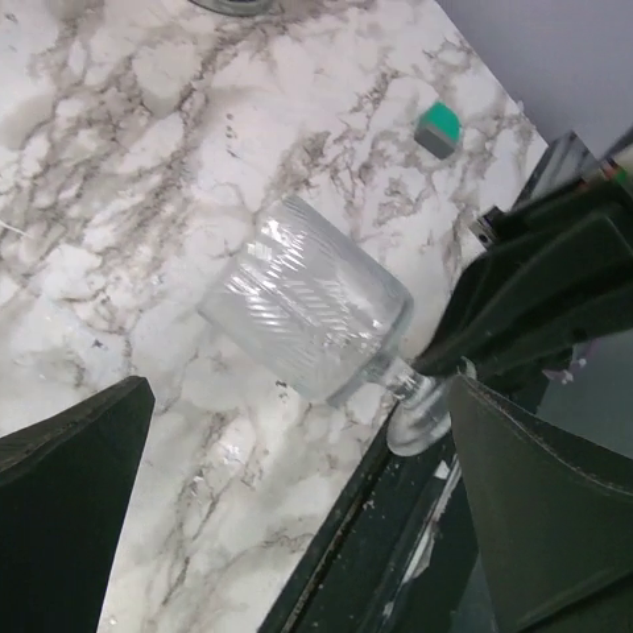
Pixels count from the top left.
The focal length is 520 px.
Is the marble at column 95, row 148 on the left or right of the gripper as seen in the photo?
Going by the photo, left.
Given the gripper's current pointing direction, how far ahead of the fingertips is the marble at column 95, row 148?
Around 0.257 metres to go.
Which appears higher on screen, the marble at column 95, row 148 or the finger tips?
The marble at column 95, row 148 is higher in the shot.
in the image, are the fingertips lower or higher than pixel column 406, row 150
The fingertips are lower in the image.
